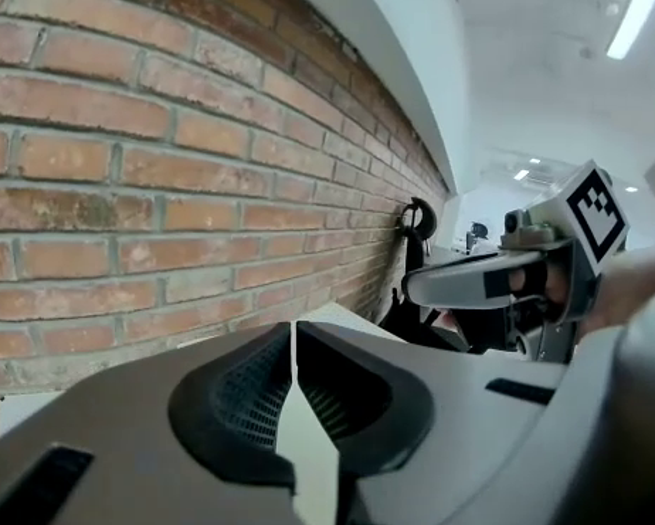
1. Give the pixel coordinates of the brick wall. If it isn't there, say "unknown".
(125, 146)
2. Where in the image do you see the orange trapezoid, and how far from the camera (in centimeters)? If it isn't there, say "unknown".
unknown
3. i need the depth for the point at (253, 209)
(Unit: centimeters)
34cm.
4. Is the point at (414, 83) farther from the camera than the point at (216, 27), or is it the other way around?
The point at (414, 83).
